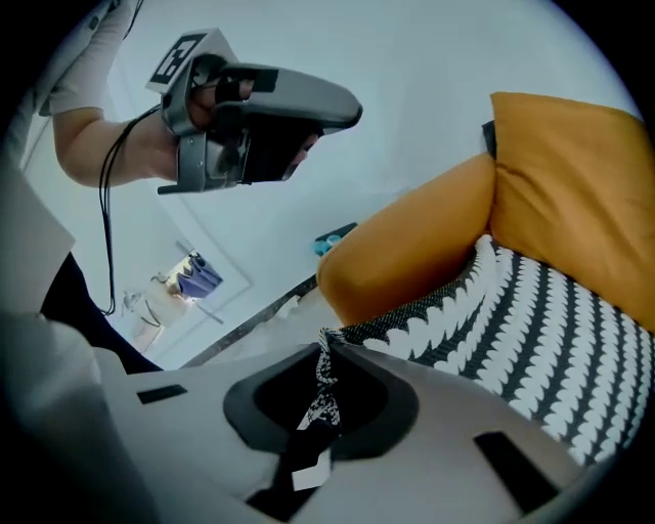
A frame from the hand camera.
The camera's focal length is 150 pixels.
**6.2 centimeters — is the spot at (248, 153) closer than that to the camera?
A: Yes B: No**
B

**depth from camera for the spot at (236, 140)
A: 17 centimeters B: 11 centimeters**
B

